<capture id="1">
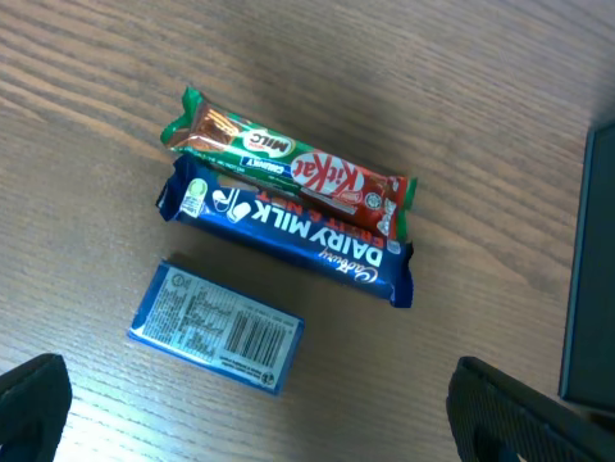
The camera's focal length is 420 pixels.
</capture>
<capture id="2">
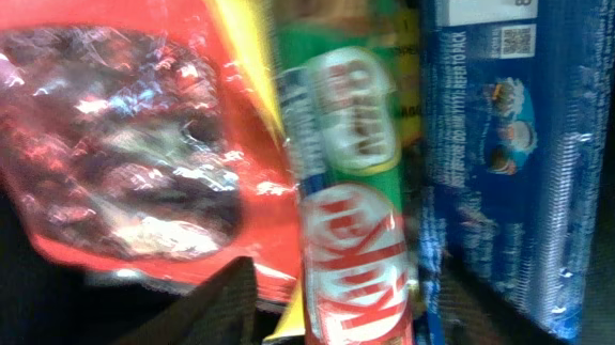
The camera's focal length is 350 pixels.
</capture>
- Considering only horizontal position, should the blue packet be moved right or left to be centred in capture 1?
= right
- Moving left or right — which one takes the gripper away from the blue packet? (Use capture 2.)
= left
